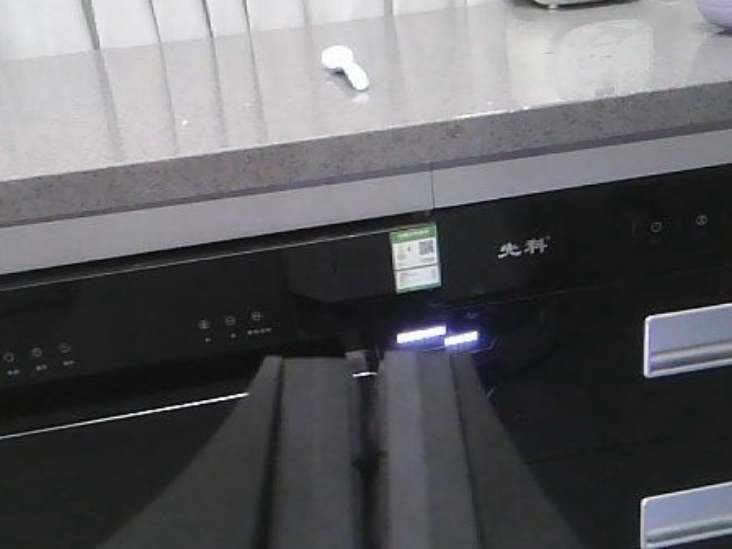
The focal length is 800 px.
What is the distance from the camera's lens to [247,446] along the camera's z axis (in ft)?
0.31

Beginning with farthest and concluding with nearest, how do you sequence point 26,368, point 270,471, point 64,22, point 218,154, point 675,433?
point 64,22
point 675,433
point 26,368
point 218,154
point 270,471

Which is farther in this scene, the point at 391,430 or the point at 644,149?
the point at 644,149

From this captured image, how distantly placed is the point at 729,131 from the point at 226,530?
31.23 inches

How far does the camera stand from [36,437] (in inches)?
30.13

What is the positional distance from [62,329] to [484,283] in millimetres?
402

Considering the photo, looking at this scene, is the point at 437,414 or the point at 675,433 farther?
the point at 675,433

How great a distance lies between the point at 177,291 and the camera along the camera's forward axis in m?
0.75

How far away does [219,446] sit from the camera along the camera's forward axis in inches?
3.71

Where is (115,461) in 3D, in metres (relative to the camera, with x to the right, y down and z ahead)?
(-0.238, 0.177, 0.789)

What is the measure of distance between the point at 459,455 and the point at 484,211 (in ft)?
2.28

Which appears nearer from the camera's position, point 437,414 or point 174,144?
point 437,414

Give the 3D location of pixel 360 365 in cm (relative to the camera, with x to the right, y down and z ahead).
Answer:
(-0.5, 8.7, 78.3)

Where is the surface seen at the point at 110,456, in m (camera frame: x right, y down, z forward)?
(-0.242, 0.171, 0.786)

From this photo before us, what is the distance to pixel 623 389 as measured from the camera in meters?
0.89

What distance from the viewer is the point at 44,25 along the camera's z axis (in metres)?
1.24

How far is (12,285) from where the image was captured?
0.73 m

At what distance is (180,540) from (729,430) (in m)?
0.96

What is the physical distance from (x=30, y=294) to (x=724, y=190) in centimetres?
66.7

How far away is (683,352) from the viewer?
2.868 ft

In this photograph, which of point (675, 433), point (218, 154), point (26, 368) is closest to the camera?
point (218, 154)

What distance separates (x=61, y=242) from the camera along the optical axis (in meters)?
0.73

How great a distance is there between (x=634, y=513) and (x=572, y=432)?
0.474 ft
